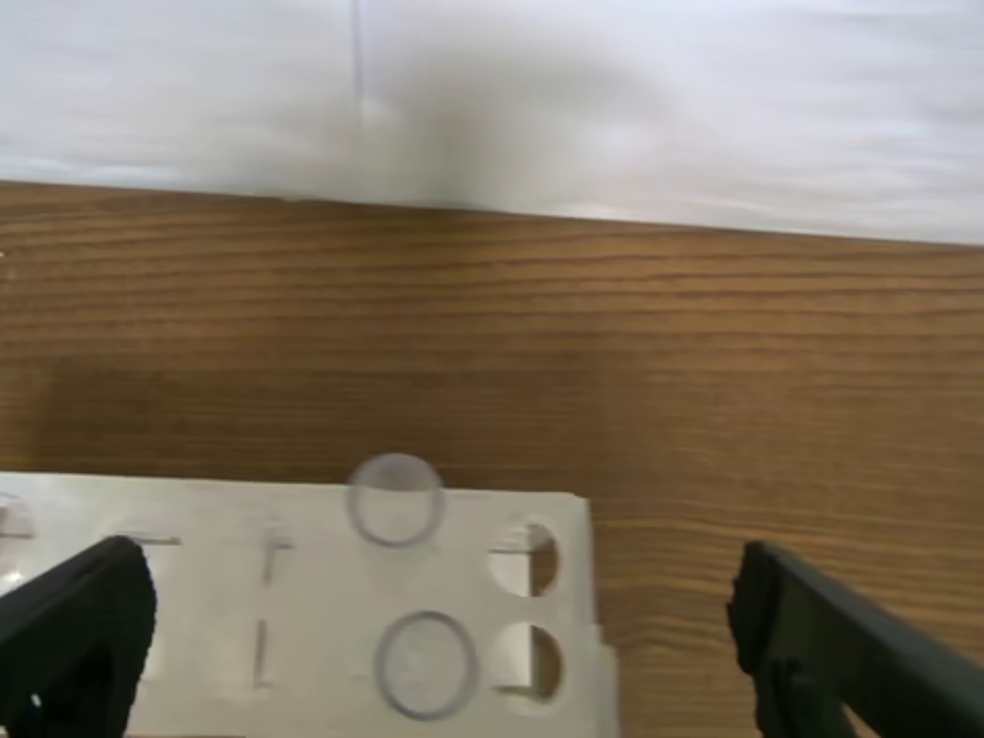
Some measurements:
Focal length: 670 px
How far must I translate sideways so my jaws align with the translucent white rack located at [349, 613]? Roughly is fine.
Answer: Roughly 2 cm to the left for the translucent white rack.
2 cm forward along the gripper axis — would that still leave it short of the translucent white rack? Answer yes or no.
Answer: Yes
State the up/down offset of the translucent white rack from the gripper's pointing line in the end effector's frame. Roughly is fine.
Answer: The translucent white rack is 4 cm down.
